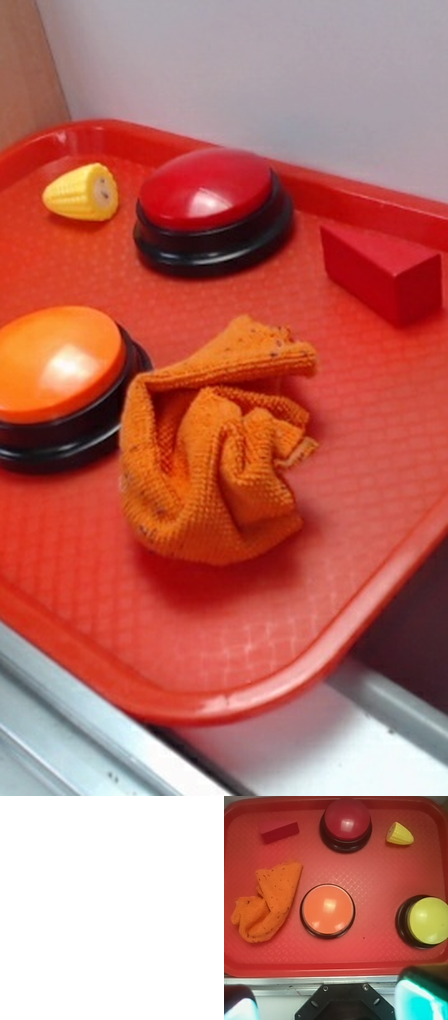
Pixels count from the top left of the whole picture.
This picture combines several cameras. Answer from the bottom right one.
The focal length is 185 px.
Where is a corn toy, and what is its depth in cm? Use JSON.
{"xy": [400, 834], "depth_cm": 28.8}
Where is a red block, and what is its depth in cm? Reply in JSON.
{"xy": [279, 832], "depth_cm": 29.4}
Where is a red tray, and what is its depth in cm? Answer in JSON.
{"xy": [382, 866], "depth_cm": 30.9}
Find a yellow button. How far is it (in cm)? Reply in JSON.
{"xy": [430, 921], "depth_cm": 26.2}
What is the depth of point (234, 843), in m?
0.303
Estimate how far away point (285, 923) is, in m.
0.295
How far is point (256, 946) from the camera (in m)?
0.291
